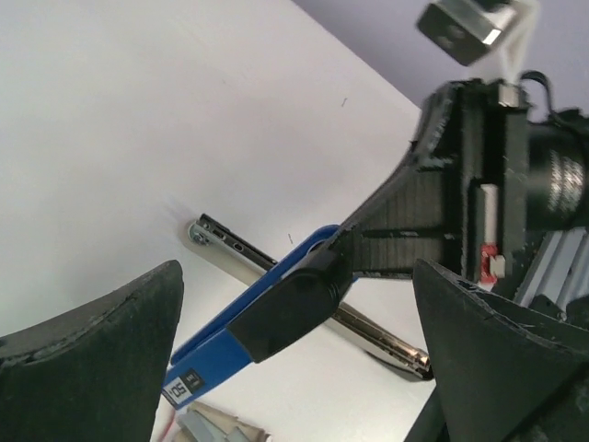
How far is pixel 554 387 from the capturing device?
6.5 cm

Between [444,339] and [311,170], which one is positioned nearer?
[444,339]

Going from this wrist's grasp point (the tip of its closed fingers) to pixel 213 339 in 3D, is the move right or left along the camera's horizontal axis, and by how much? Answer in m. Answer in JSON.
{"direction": "left", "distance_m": 0.043}

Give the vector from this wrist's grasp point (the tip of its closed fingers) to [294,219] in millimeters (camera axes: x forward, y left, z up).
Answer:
(308, 2, 20)

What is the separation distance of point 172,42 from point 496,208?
1.658 ft

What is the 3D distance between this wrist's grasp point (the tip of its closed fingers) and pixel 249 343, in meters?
0.07

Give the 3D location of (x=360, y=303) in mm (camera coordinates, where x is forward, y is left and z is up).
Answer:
(426, -71, -89)

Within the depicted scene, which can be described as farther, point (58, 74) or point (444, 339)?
point (58, 74)

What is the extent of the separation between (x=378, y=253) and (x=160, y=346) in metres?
0.13

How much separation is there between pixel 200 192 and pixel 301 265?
276 mm

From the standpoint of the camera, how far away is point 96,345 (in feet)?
0.28

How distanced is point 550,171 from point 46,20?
580mm

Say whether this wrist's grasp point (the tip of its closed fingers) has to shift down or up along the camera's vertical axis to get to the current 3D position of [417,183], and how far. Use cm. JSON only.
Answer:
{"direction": "up", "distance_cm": 3.8}

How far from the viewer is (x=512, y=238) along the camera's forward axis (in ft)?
0.61

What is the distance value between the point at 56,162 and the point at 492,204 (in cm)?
40.6

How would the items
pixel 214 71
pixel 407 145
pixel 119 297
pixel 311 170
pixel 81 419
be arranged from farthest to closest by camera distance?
pixel 407 145 → pixel 214 71 → pixel 311 170 → pixel 119 297 → pixel 81 419

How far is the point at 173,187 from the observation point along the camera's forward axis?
17.04 inches

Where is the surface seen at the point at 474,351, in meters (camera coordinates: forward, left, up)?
(0.096, -0.045, -0.032)

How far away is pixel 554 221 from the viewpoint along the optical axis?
0.646 feet

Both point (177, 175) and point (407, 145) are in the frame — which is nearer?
point (177, 175)

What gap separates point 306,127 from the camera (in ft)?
1.77

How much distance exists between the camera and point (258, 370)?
1.183 feet

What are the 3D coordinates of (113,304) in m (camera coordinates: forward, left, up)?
(0.101, 0.046, -0.021)

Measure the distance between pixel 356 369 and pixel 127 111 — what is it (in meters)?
0.38

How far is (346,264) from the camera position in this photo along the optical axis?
0.19 m

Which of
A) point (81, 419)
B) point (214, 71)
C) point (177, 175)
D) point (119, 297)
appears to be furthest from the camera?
point (214, 71)

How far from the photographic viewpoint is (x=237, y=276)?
0.40 metres
